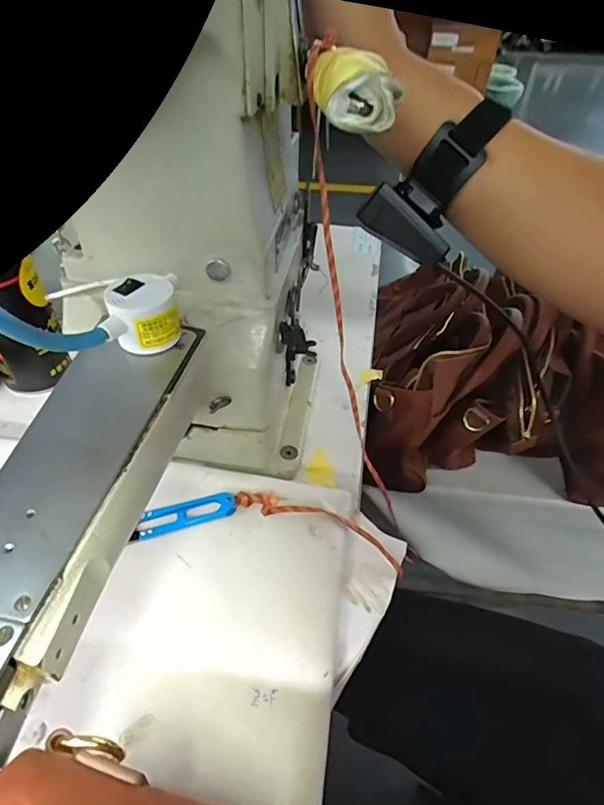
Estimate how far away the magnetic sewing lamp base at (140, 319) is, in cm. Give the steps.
Edge pixels: (140, 274), (140, 355)
Physical size ≈ 4.6 cm
Apparent size = 355 - 274 = 81 px
Focal length ≈ 460 px
Depth = focal length * physical size / apparent size = 460 * 4.6 / 81 = 26.1 cm
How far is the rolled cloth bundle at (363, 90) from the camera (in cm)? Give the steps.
Edge pixels: (313, 90), (402, 90)
Physical size ≈ 4.2 cm
Apparent size = 402 - 313 = 89 px
Depth = focal length * physical size / apparent size = 460 * 4.2 / 89 = 21.7 cm
